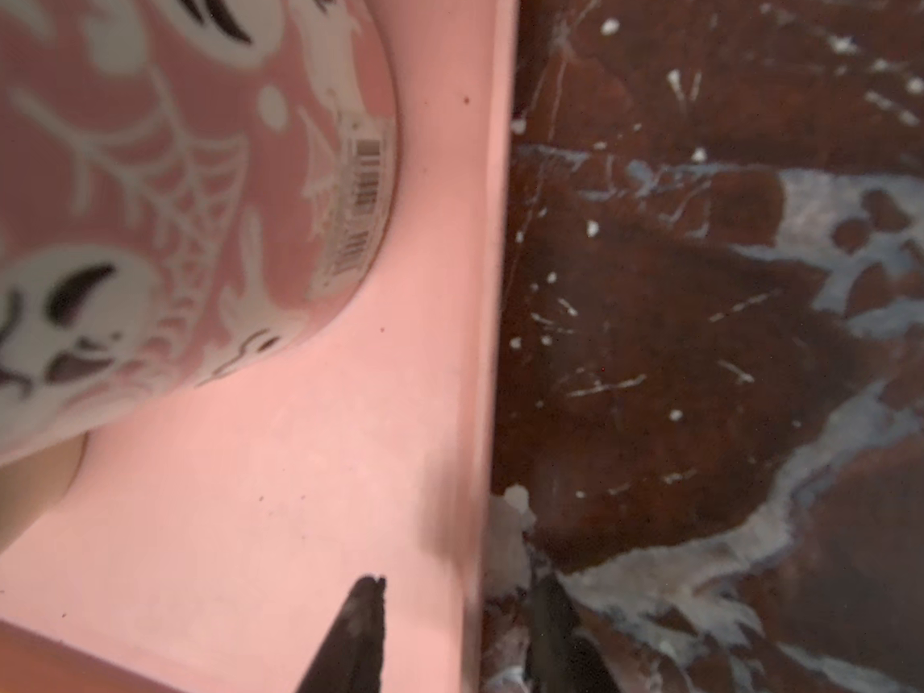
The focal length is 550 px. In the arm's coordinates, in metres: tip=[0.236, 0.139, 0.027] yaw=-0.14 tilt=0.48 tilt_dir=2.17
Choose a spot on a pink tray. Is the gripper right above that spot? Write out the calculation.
Pink tray: at (143, 624)
Where the gripper would land: (451, 586)
Offset right in the image ≈ -0.085 m
Offset up in the image ≈ -0.033 m
Image right, in the arm's axes = (cos(yaw), sin(yaw)) = (cos(-0.14), sin(-0.14)) = (0.990, -0.140)
Image up, in the arm's axes = (-sin(yaw), cos(yaw)) = (0.140, 0.990)
Move = offset right × image right + offset up × image up = -0.085 × (0.990, -0.140) + (-0.033) × (0.140, 0.990) = (-0.089, -0.021) m
Target = tip + move = (0.236, 0.139) + (-0.089, -0.021) = (0.147, 0.118) m
Distance to move = √((-0.089)² + (-0.021)²) = 0.091 m
Lined up (within 0.02 m)? 0.091 ≥ 0.02, so no
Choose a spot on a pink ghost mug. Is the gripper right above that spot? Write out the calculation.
Pink ghost mug: at (47, 91)
Where the gripper would land: (451, 586)
Offset right in the image ≈ -0.013 m
Offset up in the image ≈ 0.070 m
Image right, in the arm's axes = (cos(yaw), sin(yaw)) = (cos(-0.14), sin(-0.14)) = (0.990, -0.140)
Image up, in the arm's axes = (-sin(yaw), cos(yaw)) = (0.140, 0.990)
Move = offset right × image right + offset up × image up = -0.013 × (0.990, -0.140) + 0.070 × (0.140, 0.990) = (-0.003, 0.071) m
Target = tip + move = (0.236, 0.139) + (-0.003, 0.071) = (0.233, 0.210) m
Distance to move = √((-0.003)² + 0.071²) = 0.071 m
Lined up (within 0.02 m)? 0.071 ≥ 0.02, so no
